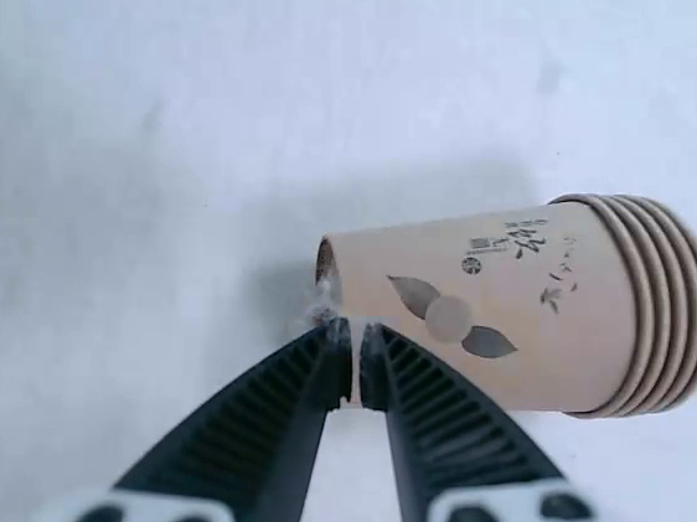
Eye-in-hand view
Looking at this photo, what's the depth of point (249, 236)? About 0.199 meters.
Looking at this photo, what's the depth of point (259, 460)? About 0.092 meters.
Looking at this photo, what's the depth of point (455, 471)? About 0.086 meters.
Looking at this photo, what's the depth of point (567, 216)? About 0.174 meters.
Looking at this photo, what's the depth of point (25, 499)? About 0.174 meters.
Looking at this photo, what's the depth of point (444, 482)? About 0.084 meters.
